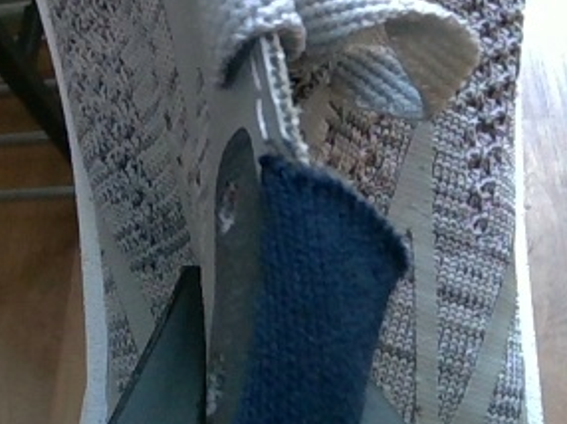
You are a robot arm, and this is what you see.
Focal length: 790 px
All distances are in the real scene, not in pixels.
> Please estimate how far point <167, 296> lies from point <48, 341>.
Roughly 56.3 cm.
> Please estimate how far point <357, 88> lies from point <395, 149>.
Roughly 1.9 cm.
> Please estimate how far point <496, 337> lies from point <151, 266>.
Roughly 4.9 cm.
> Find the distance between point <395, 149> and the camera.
The camera is 10.7 cm from point <395, 149>.
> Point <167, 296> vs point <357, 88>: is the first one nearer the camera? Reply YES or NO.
NO
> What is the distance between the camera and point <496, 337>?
Looks like 11.7 cm.
